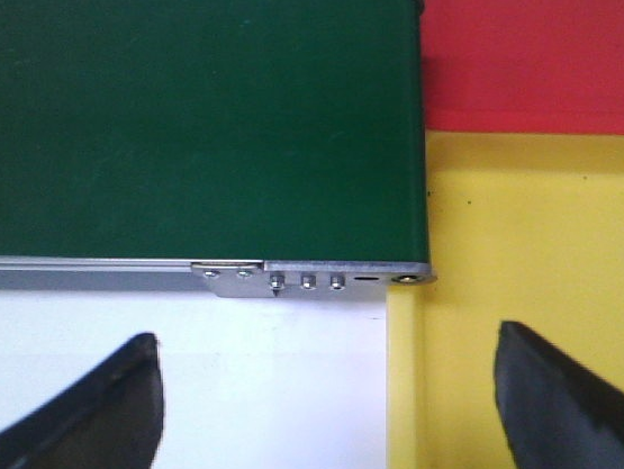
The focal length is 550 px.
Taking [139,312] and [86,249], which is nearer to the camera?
[86,249]

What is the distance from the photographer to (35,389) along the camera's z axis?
1.017ft

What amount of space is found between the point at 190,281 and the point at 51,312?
80 millimetres

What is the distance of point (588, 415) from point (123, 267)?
0.220 m

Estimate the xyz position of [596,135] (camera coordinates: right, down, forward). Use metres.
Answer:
(0.159, -0.055, 0.306)

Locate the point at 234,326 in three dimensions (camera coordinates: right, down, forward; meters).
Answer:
(-0.044, 0.052, 0.317)

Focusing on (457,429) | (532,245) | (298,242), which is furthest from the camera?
(532,245)

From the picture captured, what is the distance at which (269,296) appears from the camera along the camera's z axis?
315 mm

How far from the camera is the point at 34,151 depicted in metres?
0.273

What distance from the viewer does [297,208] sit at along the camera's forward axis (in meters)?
0.261

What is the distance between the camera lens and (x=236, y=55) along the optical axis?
0.286 meters

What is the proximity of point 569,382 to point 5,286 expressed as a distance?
32.2 cm

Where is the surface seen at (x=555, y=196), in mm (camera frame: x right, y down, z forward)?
(146, -23, 329)

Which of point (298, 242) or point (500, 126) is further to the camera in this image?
point (500, 126)

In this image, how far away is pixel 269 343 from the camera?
0.313m

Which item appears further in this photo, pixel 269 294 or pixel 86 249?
pixel 269 294

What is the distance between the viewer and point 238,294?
30.8 centimetres

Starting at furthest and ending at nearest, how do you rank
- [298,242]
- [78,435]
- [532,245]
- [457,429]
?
[532,245] > [457,429] > [298,242] > [78,435]

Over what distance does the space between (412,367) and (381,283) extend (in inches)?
1.82

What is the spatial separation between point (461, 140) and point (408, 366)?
13.2 cm

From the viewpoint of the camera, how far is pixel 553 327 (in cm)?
30.7

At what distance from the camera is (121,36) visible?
29.1cm

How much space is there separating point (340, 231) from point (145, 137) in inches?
4.20
